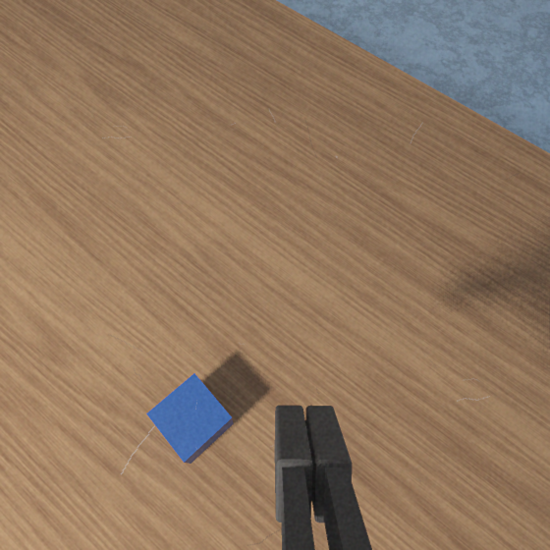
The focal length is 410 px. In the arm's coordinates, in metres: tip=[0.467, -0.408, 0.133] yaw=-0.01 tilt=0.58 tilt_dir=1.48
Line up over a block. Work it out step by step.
Block: at (191, 418)
Spot straight below the gripper: (272, 452)
Gap right in the image ≈ -0.044 m
Gap up in the image ≈ 0.015 m
Image right, in the arm's axes = (cos(yaw), sin(yaw)) = (cos(-0.01), sin(-0.01)) = (1.000, -0.010)
Image up, in the arm's axes = (-sin(yaw), cos(yaw)) = (0.010, 1.000)
Move = gap right × image right + gap up × image up = -0.044 × (1.000, -0.010) + 0.015 × (0.010, 1.000) = (-0.044, 0.015) m
New position = tip + move = (0.467, -0.408) + (-0.044, 0.015) = (0.423, -0.393) m
Length of the move = √((-0.044)² + 0.015²) = 0.046 m
Lined up to begin with (within 0.02 m)? 0.046 ≥ 0.02, so no
